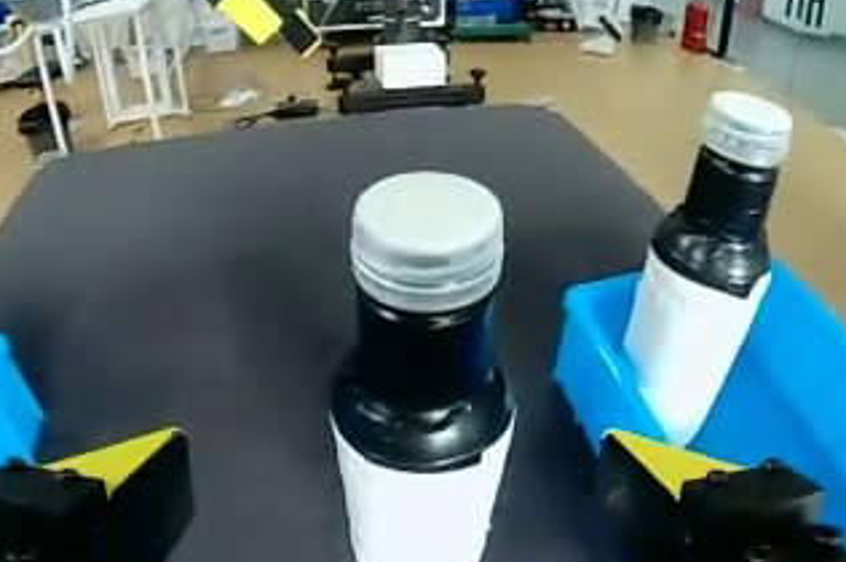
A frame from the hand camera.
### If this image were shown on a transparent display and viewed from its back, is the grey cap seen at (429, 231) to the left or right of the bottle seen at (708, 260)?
right

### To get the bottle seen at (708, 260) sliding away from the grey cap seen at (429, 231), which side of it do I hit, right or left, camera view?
left

